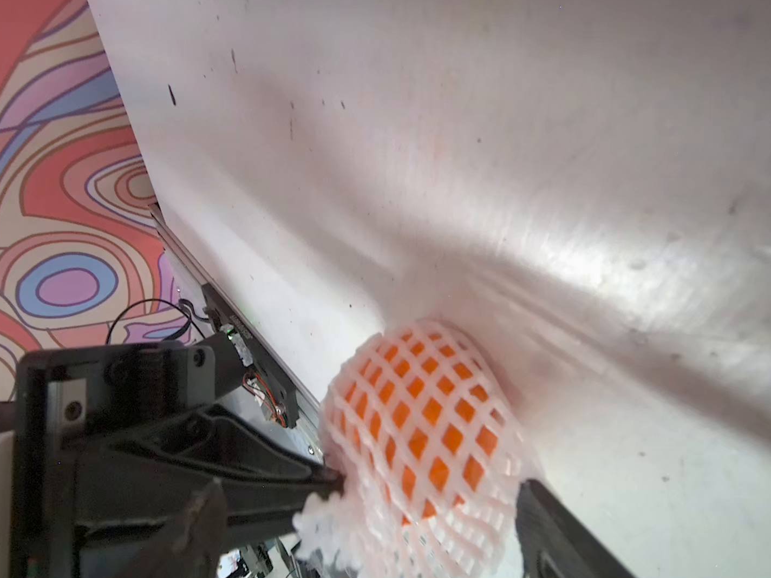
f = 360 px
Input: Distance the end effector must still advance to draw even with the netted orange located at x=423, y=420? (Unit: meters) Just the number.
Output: 0.028
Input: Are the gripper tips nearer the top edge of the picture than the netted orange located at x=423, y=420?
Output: no
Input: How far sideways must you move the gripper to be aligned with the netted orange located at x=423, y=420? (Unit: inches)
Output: right: 0.6
